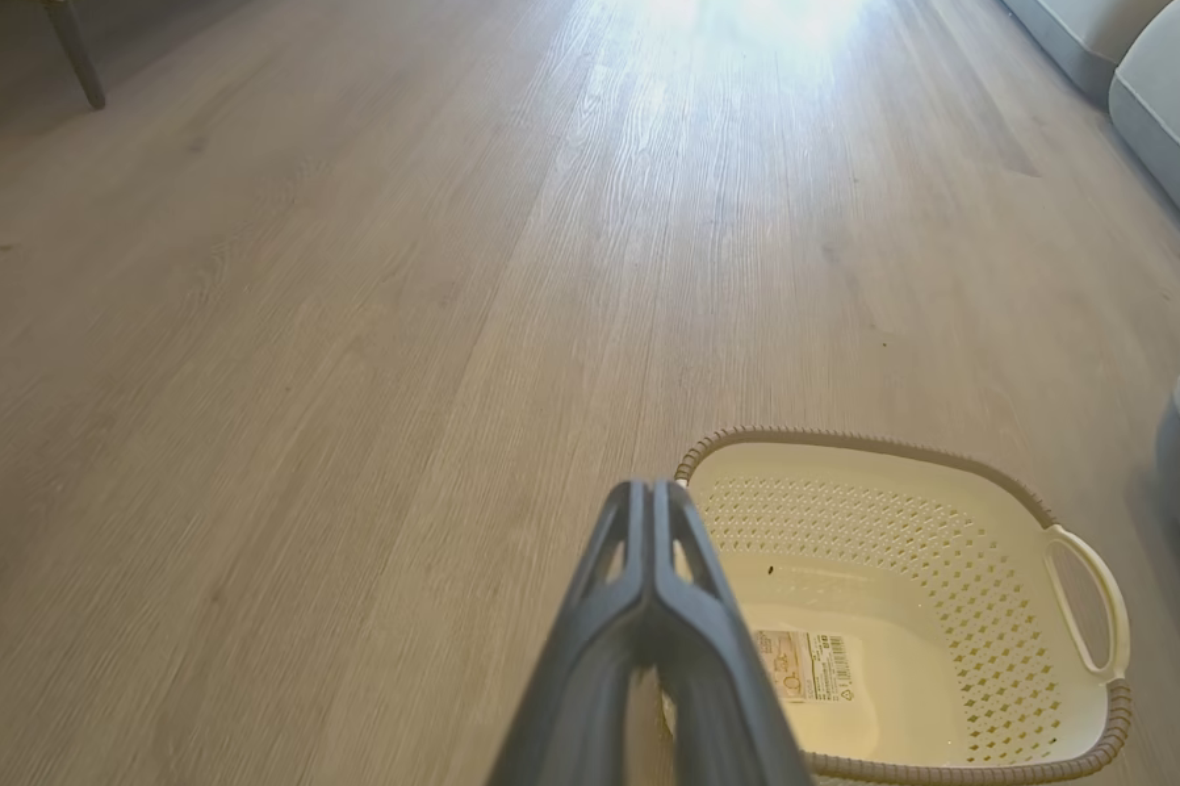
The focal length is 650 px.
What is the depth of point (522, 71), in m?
1.160
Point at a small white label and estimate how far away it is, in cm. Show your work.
Location: (804, 659)
Endpoints: (804, 632), (804, 701)
Apparent size = 701 − 632 = 69 px
True size ≈ 5.4 cm
Depth = focal length × true size / apparent size = 650 × 5.4 / 69 = 50.9 cm
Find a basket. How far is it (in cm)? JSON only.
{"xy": [886, 543], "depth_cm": 57.2}
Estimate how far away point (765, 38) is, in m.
1.502
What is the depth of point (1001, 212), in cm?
115.6
